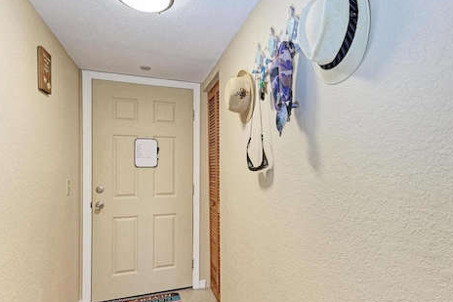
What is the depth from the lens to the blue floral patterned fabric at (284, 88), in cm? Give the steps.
Opposite edges: (281, 42), (280, 135)
Physical span parallel to the image plane ≈ 34.7 cm
Span in pixels = sqrt((281 - 280)^2 + (135 - 42)^2) = 93 px
Focal length ≈ 240 px
Depth = focal length * physical span / span in pixels = 240 * 34.7 / 93 = 89.5 cm
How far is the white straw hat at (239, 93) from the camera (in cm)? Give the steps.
Opposite edges: (244, 69), (244, 124)
Physical span parallel to the image plane ≈ 27.6 cm
Span in pixels = 124 - 69 = 55 px
Depth = focal length * physical span / span in pixels = 240 * 27.6 / 55 = 120.4 cm
